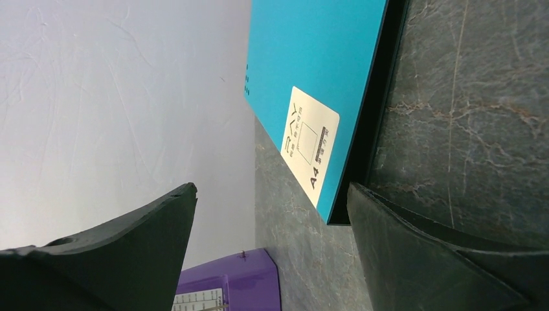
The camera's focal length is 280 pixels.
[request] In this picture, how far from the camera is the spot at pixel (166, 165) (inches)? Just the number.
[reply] 20.0
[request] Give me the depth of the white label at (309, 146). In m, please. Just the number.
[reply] 0.180
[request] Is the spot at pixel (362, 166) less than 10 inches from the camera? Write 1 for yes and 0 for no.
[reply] 1
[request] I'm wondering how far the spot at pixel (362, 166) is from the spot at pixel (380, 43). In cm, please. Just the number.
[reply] 6.0
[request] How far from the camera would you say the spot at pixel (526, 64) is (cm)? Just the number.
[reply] 7.5
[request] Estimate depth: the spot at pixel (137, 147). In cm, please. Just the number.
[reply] 48.6
